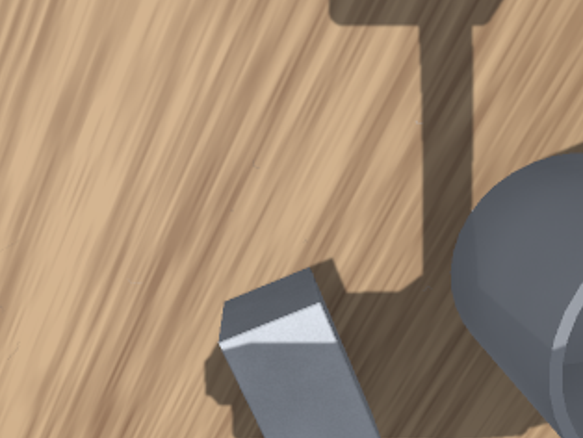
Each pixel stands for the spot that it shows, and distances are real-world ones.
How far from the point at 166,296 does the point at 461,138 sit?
0.113m

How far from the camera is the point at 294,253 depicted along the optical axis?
0.215 metres

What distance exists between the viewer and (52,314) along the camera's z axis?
0.214 meters

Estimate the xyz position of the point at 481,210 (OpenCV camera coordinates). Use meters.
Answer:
(0.062, -0.002, 0.209)

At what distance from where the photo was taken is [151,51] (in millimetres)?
198

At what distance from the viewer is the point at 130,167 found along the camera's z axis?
205 mm

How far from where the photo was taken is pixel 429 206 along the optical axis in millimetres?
214

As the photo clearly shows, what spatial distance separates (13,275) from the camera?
0.210m

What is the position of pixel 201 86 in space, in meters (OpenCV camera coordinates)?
(-0.029, -0.042, 0.201)

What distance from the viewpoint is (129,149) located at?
204 mm

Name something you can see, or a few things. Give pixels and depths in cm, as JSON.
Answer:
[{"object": "block", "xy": [301, 386], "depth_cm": 18.5}]

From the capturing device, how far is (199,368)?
22.2cm
